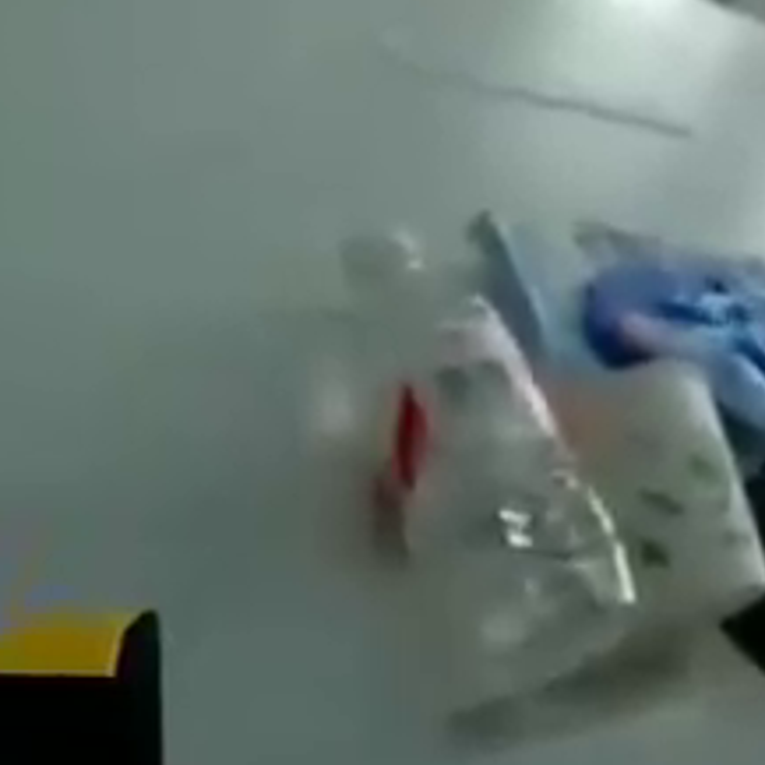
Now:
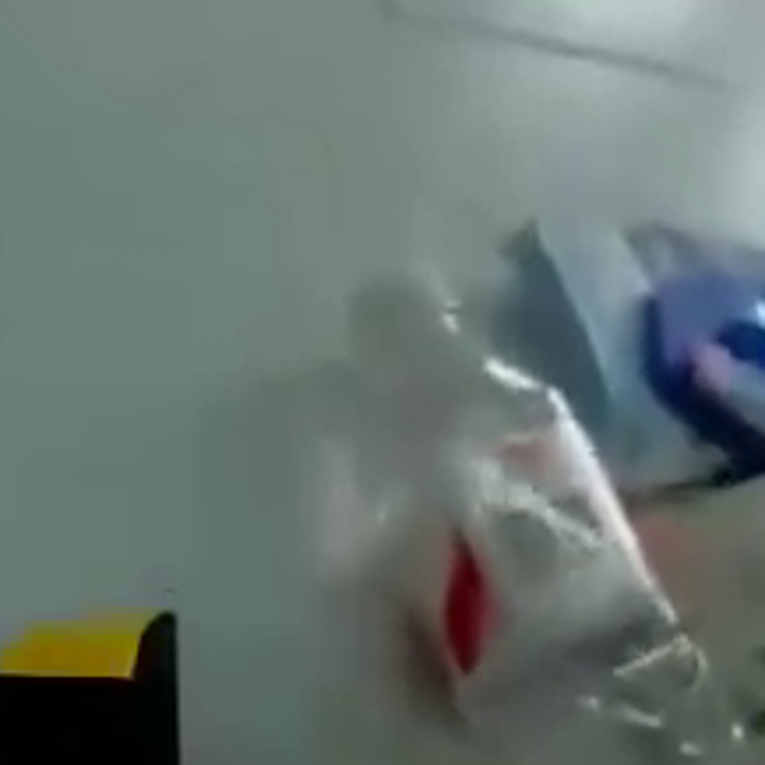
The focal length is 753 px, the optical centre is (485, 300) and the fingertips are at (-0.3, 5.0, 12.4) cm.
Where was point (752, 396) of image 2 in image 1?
[670, 345]
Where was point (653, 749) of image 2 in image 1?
[570, 588]
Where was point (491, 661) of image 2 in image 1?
[437, 518]
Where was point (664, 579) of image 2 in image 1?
[569, 440]
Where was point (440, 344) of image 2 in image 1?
[404, 279]
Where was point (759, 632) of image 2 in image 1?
[644, 480]
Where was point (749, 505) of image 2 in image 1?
[639, 388]
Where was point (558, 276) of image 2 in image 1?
[510, 250]
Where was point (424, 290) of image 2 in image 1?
[396, 243]
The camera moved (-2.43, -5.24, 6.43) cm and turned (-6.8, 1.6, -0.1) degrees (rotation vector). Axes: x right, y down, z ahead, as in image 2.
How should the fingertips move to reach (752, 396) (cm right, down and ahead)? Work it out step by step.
Same point in image 1: (670, 345)
Lens distortion: small
With the camera's turn undone = (670, 345) rotated by (6.8, -1.6, 0.1) degrees = (648, 256)
Disparity in y = 256 − 396 = -140 px
Pixels from centre = 256 − 300 = -44 px
Depth = (focal length × move down − pixels from centre × move ahead) ÷ disparity = (753 × (-5.24) − (-44) × 6.43) ÷ (-140) = (-3945.72 − (-282.92)) ÷ (-140) = -3662.8 ÷ (-140) = 26.2 cm
Right of the camera ≈ 9.8 cm
Down from the camera ≈ 3.5 cm
From the fingertips = (right, down, depth) − fingertips = (9.8, 3.5, 26.2) − (-0.3, 5.0, 12.4) = (10.1, -1.5, 13.8) cm
Between the fingers? no
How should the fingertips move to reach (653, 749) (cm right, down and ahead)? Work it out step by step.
Same point in image 1: (570, 588)
Lens distortion: too large to triangulate
Depth by eye ≈ 14.8 cm
Right of the camera ≈ 3.9 cm
Down from the camera ≈ 10.3 cm
From the fingertips = (right, down, depth) − fingertips = (3.9, 10.3, 14.8) − (-0.3, 5.0, 12.4) = (4.2, 5.3, 2.4) cm
Between the fingers? no
